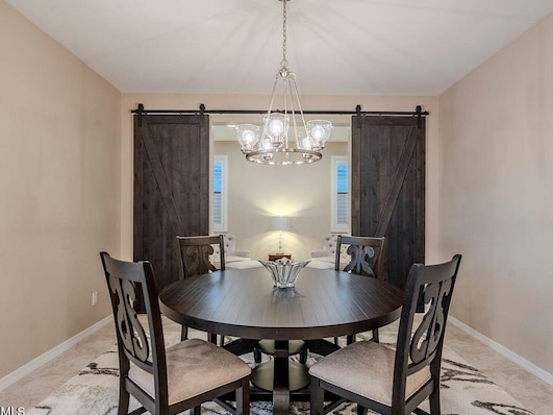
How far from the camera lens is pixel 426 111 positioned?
4.03 m

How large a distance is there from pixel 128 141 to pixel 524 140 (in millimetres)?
3973

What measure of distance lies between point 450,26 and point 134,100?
337cm

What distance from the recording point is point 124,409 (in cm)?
157

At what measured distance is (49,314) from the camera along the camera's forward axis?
9.04ft

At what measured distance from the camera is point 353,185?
402 centimetres

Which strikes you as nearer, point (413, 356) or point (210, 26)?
point (413, 356)

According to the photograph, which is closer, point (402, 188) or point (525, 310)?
point (525, 310)

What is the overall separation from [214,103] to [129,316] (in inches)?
123

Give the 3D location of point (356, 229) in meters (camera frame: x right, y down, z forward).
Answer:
(0.95, 0.27, 4.00)

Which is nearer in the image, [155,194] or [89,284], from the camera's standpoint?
[89,284]

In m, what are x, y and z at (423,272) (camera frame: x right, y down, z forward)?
(0.55, 0.24, 1.25)

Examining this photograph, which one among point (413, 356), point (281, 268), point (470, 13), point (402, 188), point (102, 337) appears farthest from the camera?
point (402, 188)

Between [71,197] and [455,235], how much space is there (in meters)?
3.83

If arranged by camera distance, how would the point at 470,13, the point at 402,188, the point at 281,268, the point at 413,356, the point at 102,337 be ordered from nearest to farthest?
the point at 413,356, the point at 281,268, the point at 470,13, the point at 102,337, the point at 402,188

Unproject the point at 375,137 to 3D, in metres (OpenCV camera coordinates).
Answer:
(1.19, -0.84, 4.04)

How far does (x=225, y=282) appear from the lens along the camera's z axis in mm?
2160

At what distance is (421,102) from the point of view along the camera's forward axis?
159 inches

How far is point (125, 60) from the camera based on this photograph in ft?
10.6

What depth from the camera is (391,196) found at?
4028 mm

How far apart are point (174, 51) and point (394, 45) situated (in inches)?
74.8

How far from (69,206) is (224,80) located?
1.96 meters

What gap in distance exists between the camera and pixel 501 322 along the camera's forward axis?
2849 mm
